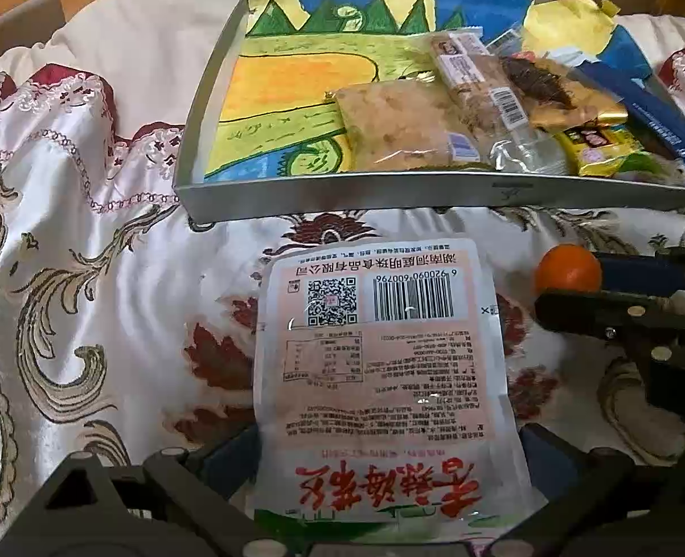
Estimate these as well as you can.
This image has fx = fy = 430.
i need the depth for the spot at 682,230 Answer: From the viewpoint of this photo, the spot at 682,230 is 195 millimetres away.
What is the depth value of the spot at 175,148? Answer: From the lens, the spot at 175,148 is about 275 millimetres away.
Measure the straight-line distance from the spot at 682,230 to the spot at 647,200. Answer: Going straight from the spot at 682,230 to the spot at 647,200 covers 30 millimetres.
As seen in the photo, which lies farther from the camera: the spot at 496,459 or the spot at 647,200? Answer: Out of the spot at 496,459 and the spot at 647,200, the one further from the camera is the spot at 647,200.
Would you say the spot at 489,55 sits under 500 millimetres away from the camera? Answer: Yep
